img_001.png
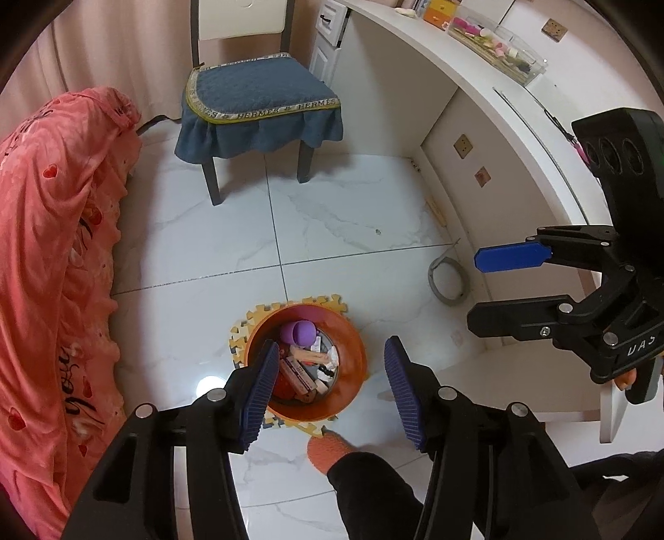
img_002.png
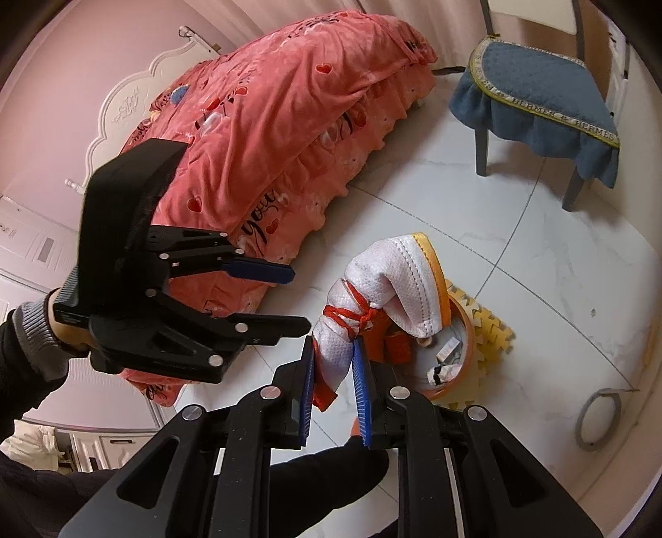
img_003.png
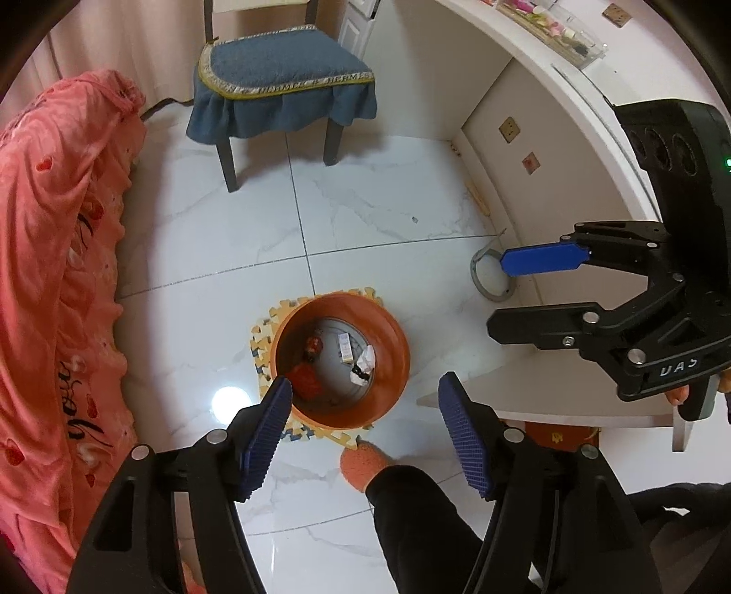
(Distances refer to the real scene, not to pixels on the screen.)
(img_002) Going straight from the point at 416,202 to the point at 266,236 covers 534 millimetres.
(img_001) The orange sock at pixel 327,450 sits 622 millimetres from the camera.
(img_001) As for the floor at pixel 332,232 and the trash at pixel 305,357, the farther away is the floor.
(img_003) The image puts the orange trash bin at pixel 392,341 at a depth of 507 millimetres.
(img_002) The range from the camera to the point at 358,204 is 958 millimetres.
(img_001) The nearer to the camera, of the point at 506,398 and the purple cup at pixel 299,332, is the point at 506,398.
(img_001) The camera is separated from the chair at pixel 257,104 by 530 millimetres.
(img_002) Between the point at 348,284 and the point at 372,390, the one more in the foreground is the point at 372,390.
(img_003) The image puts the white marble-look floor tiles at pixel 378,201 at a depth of 909 millimetres.
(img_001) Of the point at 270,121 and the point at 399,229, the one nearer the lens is the point at 270,121.
